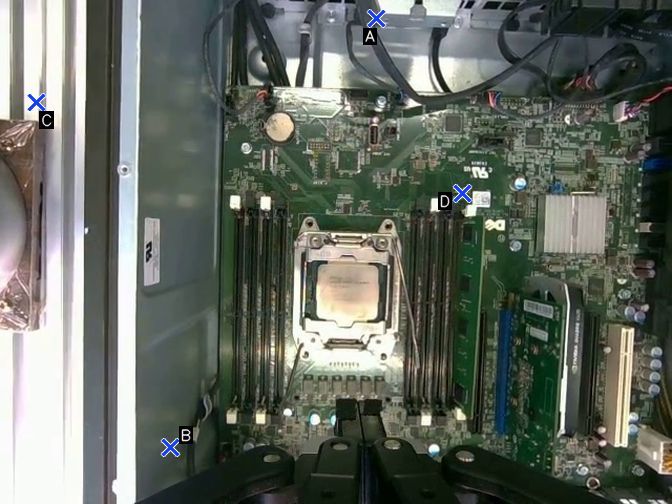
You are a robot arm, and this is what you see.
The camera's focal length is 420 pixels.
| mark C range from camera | 313 millimetres |
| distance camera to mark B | 220 millimetres |
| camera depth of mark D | 298 millimetres |
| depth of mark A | 220 millimetres |
